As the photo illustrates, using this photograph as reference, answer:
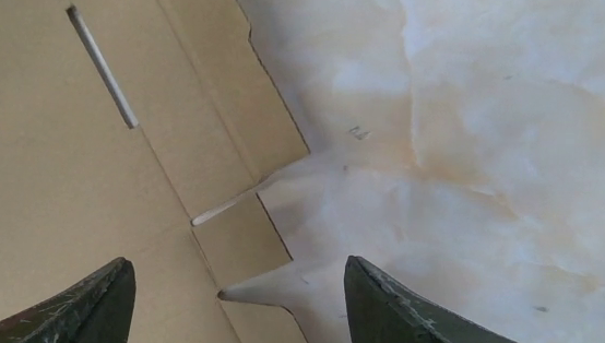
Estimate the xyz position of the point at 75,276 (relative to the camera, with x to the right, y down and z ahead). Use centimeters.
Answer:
(-9.2, 4.3, 18.0)

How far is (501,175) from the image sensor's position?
0.539 ft

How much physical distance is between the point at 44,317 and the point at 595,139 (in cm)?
16.7

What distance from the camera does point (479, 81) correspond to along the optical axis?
0.163 meters

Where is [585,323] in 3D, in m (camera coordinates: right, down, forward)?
(0.095, 0.052, 0.166)

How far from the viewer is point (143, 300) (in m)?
0.179

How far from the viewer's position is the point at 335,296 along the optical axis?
172 millimetres

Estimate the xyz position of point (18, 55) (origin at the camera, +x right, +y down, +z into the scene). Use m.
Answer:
(-0.111, -0.046, 0.175)

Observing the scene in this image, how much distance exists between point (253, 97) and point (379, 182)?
5.3cm

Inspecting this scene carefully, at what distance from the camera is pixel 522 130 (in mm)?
163

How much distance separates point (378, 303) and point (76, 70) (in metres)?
0.139

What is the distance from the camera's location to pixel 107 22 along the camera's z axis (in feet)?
0.562

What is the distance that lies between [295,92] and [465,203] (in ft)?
0.228

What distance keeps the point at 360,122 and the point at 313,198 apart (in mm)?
31

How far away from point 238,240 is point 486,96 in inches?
3.85

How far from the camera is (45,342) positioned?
0.077 metres

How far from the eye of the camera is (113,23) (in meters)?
0.171

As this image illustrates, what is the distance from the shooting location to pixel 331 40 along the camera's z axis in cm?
16.5
